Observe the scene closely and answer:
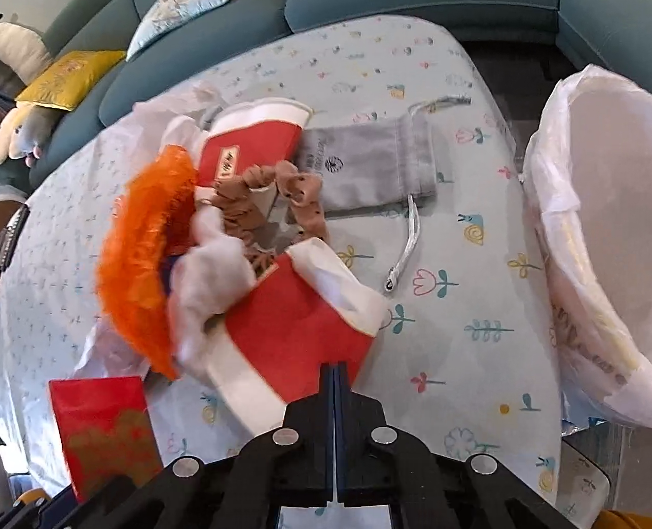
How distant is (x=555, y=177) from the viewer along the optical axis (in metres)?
0.126

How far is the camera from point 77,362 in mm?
235

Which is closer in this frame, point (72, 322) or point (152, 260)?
point (152, 260)

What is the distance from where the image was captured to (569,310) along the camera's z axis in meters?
0.123

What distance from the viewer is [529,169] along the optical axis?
15.2cm

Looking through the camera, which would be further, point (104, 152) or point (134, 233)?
point (104, 152)

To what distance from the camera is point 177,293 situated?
125mm

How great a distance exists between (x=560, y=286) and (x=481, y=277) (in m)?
0.043

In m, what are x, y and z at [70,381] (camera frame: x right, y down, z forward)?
(-0.120, 0.050, 0.105)

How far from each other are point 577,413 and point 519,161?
0.535 ft

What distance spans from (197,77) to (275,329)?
414mm

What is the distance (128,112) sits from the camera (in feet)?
2.578

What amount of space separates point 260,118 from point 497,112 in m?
0.176

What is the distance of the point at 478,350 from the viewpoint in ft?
0.452

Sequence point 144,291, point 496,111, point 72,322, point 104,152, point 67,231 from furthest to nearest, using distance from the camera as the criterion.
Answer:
point 104,152 > point 67,231 > point 72,322 > point 496,111 > point 144,291

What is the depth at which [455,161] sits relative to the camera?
182mm

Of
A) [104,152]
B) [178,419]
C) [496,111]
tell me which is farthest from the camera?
[104,152]

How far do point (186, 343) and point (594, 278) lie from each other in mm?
183

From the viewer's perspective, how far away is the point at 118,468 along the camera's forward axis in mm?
104

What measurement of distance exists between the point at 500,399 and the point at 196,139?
0.271 meters

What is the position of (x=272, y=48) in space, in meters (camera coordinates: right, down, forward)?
(-0.069, -0.278, 0.334)

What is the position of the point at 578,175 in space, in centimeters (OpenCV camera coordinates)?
(23.8, -9.2, 22.5)

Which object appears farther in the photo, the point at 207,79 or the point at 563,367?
the point at 207,79
